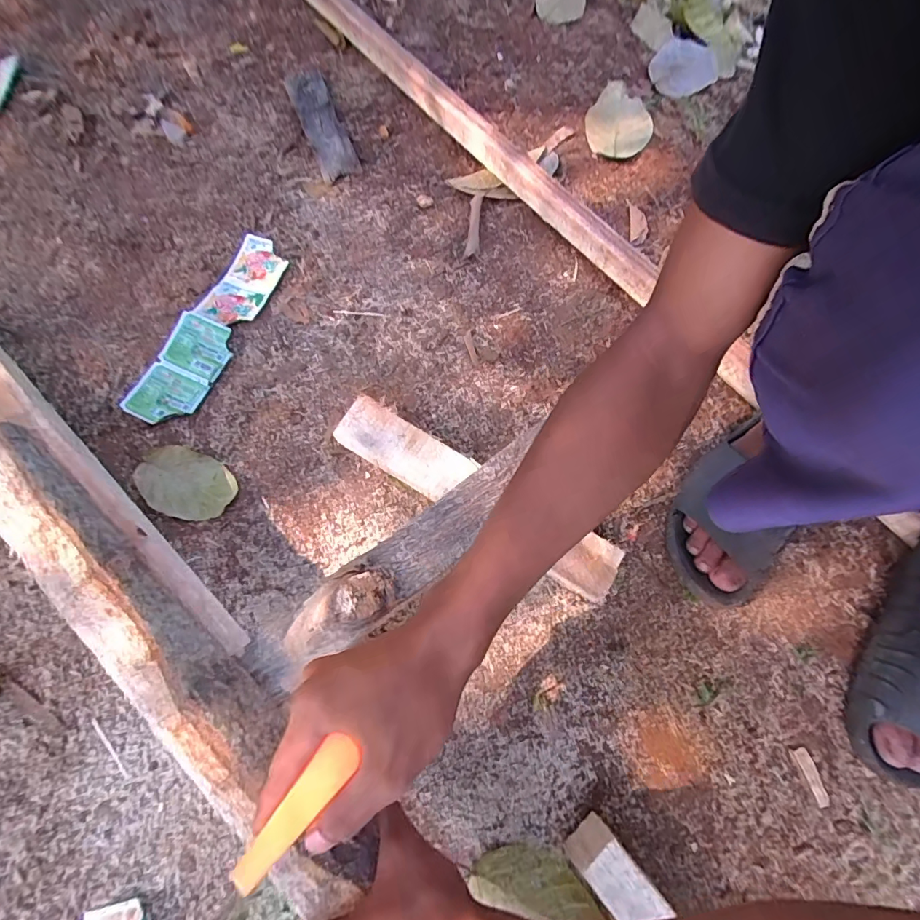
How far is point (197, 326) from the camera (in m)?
0.550
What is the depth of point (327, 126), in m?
0.671
